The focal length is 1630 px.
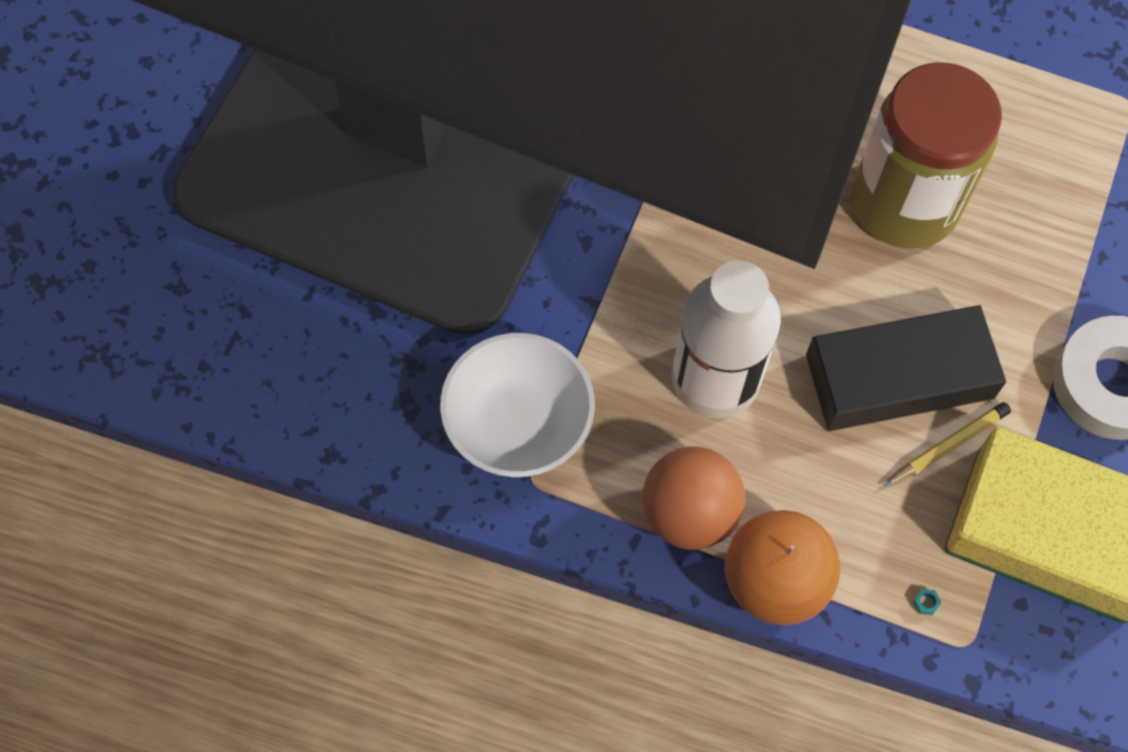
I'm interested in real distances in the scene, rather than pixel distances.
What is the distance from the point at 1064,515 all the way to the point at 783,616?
16.6 centimetres

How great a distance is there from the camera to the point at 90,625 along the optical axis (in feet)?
5.852

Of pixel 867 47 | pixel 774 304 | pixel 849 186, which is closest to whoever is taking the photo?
pixel 867 47

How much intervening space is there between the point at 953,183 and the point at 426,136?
1.008 ft

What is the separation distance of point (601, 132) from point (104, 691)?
1.146 m

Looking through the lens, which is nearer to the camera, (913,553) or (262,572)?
(913,553)

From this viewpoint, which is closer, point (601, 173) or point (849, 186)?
point (601, 173)

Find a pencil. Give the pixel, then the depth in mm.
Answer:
(953, 442), 932 mm

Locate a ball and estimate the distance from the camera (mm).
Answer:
(693, 497), 867 mm

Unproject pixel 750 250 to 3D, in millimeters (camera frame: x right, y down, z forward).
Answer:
(113, -76, 985)

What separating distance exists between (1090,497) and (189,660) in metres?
1.149

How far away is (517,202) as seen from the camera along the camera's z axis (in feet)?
3.235

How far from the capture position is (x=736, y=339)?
85.4 cm

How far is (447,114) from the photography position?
902 mm

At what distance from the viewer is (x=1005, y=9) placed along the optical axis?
105.5cm

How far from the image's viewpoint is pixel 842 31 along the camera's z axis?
0.688 meters

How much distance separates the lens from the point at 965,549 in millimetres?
895

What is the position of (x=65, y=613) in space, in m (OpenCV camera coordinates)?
(-0.548, 0.261, 1.788)

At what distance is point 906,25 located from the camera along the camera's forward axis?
3.442 ft
